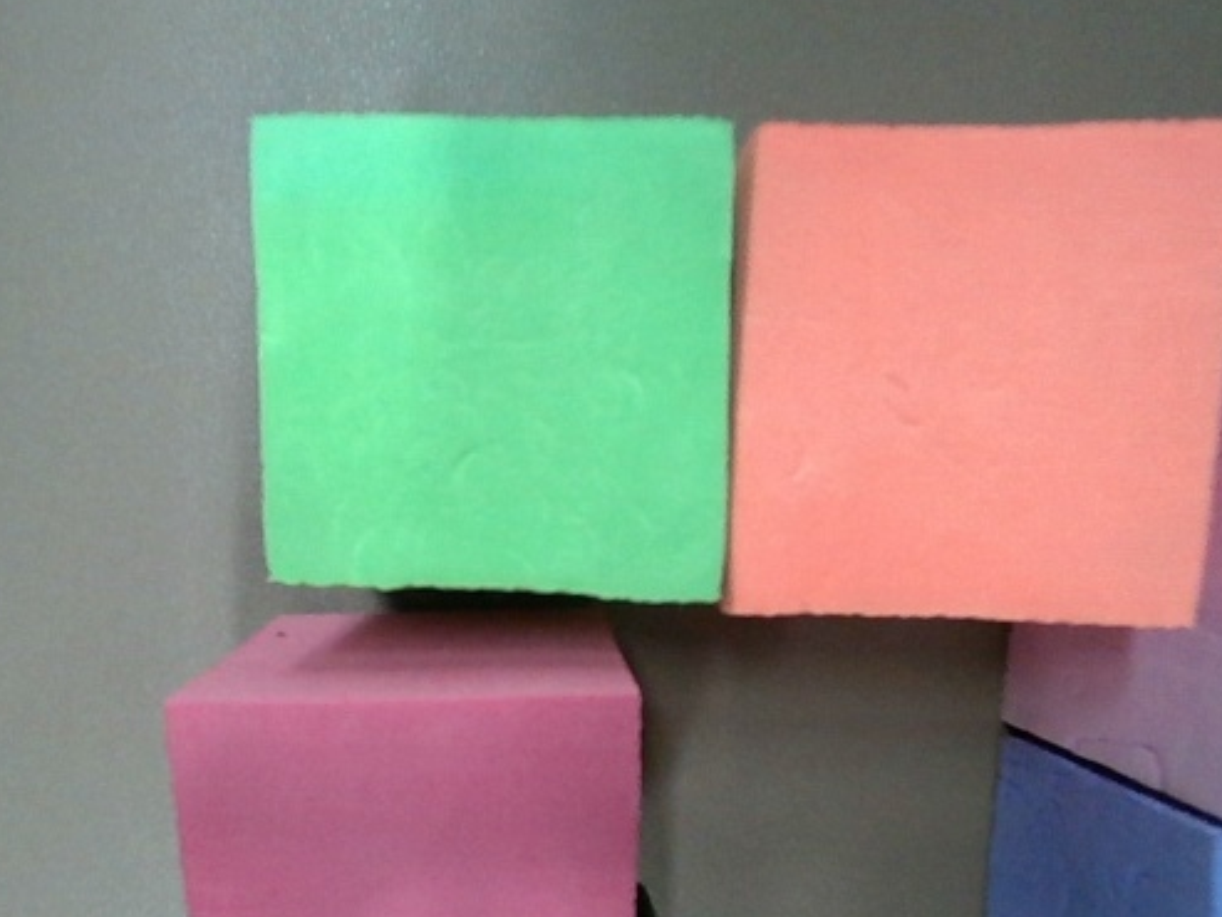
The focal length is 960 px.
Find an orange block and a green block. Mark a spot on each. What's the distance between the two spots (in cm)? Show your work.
Orange block: pixel (987, 311), depth ~ 11.6 cm
Green block: pixel (496, 293), depth ~ 11.7 cm
Difference in the image plane ~ 6.0 cm
Depth difference = 11.7 - 11.6 = 0.1 cm
Total distance = sqrt(difference in the image plane**2 + depth difference**2) = sqrt(6.0**2 + 0.1**2) = 6.0 cm
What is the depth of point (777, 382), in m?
0.12
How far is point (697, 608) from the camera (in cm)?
18.1
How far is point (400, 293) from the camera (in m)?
0.12
